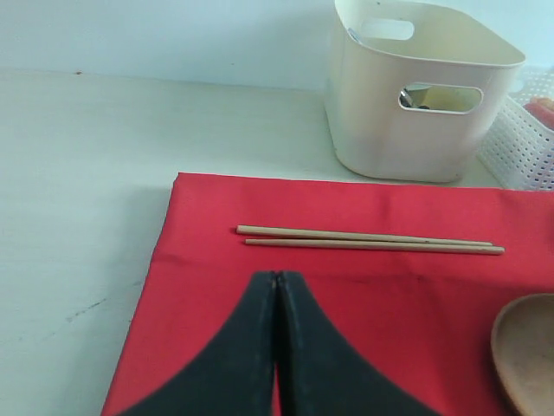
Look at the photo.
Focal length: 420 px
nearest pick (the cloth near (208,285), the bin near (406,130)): The cloth
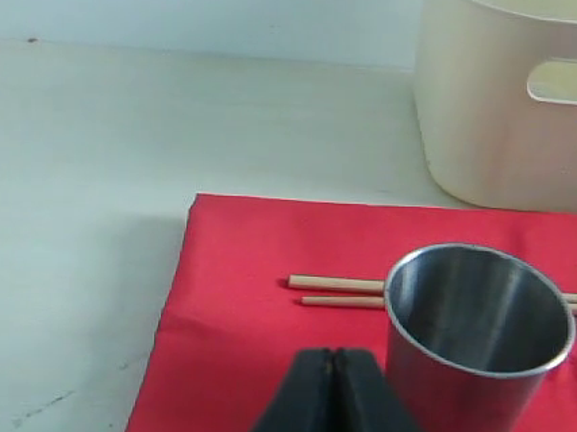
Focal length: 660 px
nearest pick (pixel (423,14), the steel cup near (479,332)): The steel cup near (479,332)
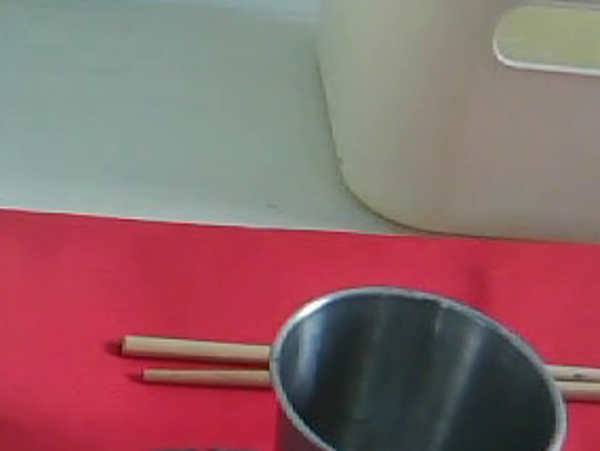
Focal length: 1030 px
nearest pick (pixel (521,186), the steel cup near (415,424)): The steel cup near (415,424)
